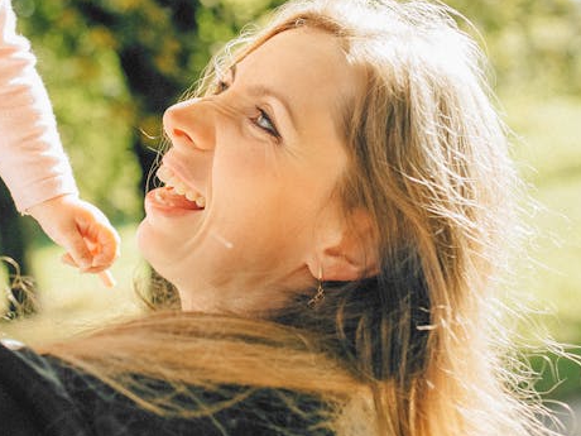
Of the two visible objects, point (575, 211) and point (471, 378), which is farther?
point (575, 211)

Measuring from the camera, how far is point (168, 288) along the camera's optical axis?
207 cm

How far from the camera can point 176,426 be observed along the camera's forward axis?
4.10 ft

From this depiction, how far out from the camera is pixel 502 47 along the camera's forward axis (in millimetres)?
7500

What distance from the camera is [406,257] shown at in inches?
63.0

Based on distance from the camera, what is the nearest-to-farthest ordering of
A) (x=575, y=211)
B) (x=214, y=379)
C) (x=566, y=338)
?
(x=214, y=379)
(x=566, y=338)
(x=575, y=211)

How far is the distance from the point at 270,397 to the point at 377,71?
0.50m

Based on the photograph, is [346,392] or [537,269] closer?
[346,392]

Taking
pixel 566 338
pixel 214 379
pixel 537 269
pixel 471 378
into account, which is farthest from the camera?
pixel 566 338

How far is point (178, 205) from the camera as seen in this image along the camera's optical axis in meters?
1.70

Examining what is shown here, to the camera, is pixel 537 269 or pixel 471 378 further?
pixel 537 269

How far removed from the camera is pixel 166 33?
5.17 m

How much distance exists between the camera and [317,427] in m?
1.37

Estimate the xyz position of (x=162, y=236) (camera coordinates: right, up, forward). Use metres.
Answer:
(-0.17, -0.03, 1.65)

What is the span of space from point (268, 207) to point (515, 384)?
51 cm

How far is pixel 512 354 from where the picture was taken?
1.82 meters

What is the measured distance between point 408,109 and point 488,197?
0.54 ft

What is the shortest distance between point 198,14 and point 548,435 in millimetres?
3991

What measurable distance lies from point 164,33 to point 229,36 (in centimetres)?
42

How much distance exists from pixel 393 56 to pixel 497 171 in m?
0.21

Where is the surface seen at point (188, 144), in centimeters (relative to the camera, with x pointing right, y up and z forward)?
(-14, 10, 169)

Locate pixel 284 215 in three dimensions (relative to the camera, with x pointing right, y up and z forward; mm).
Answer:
(-8, 3, 1624)

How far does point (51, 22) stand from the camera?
5438 mm
